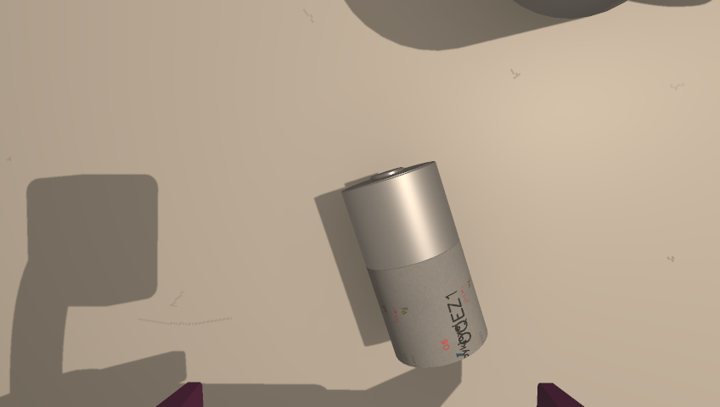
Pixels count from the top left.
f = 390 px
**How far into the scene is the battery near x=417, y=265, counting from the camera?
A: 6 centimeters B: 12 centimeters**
B

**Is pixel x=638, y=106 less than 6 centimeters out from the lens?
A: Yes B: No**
B

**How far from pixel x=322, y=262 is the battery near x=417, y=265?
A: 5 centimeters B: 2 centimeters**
A

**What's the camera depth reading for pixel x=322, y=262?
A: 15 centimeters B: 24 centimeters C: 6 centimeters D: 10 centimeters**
A

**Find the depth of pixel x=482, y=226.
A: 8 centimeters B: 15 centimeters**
B

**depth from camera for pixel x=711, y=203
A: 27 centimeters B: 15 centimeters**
B

